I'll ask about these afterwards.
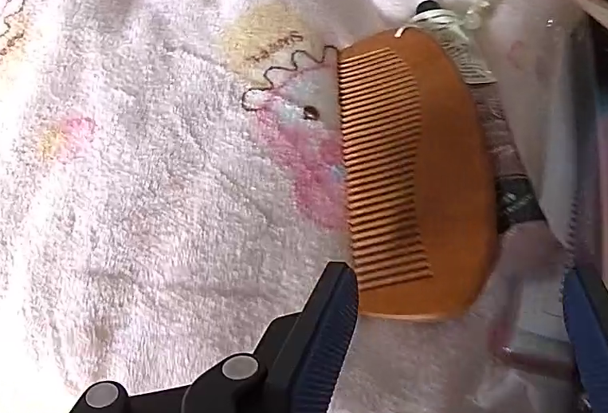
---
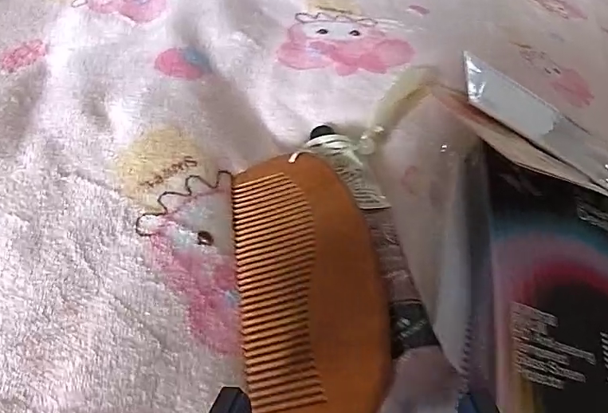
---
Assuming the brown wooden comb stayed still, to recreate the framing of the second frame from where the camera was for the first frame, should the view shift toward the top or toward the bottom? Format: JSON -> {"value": "toward the top"}
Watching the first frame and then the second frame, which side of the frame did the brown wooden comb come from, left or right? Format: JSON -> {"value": "right"}
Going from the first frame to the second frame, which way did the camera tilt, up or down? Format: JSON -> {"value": "up"}
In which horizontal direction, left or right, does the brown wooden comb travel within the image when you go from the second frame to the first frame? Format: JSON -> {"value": "right"}
